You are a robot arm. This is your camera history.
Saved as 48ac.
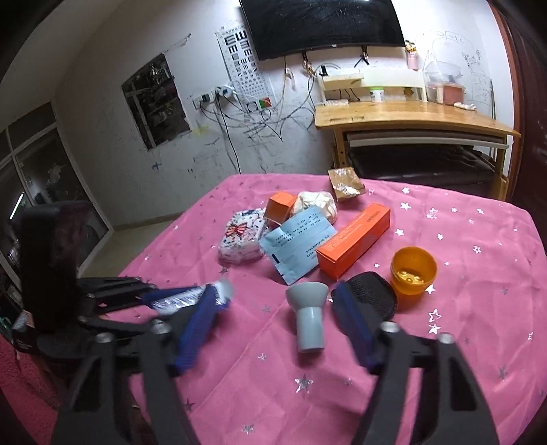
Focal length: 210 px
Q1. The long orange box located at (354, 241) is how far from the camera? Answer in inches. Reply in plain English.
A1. From the lens, the long orange box located at (354, 241) is about 6.7 inches away.

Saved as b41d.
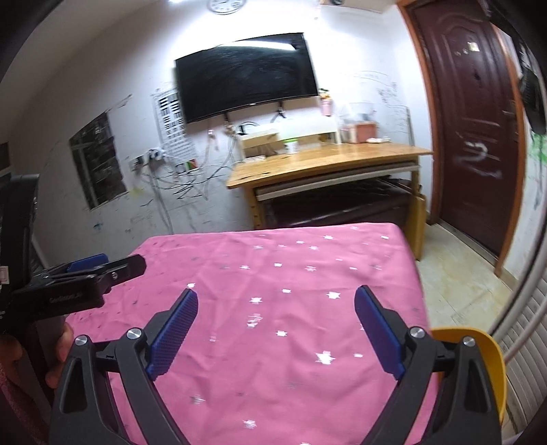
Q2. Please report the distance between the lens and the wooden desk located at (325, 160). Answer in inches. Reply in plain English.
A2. From the viewpoint of this photo, the wooden desk located at (325, 160) is 36.5 inches away.

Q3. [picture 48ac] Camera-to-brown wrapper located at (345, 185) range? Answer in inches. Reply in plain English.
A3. Measured from the camera, the brown wrapper located at (345, 185) is 10.0 inches away.

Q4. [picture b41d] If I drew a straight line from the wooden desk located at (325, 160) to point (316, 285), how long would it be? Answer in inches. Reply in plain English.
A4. In the real scene, the wooden desk located at (325, 160) and point (316, 285) are separated by 32.3 inches, point to point.

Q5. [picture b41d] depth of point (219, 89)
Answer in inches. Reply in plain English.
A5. By my estimate, point (219, 89) is 45.4 inches from the camera.

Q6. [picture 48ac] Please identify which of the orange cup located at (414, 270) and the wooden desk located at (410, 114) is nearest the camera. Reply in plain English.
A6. Of the orange cup located at (414, 270) and the wooden desk located at (410, 114), nearest the camera position is the orange cup.

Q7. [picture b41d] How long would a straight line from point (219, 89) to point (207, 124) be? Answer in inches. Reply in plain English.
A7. The distance separating point (219, 89) and point (207, 124) is roughly 11.0 inches.

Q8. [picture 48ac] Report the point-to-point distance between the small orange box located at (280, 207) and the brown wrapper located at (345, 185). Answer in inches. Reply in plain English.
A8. The small orange box located at (280, 207) and the brown wrapper located at (345, 185) sit about 3.8 inches from each other.

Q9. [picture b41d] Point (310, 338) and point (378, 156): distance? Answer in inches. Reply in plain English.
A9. Taking depth into account, point (310, 338) and point (378, 156) are 38.1 inches apart.

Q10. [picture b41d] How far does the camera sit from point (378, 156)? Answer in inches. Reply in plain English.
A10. Measured from the camera, point (378, 156) is 34.7 inches away.

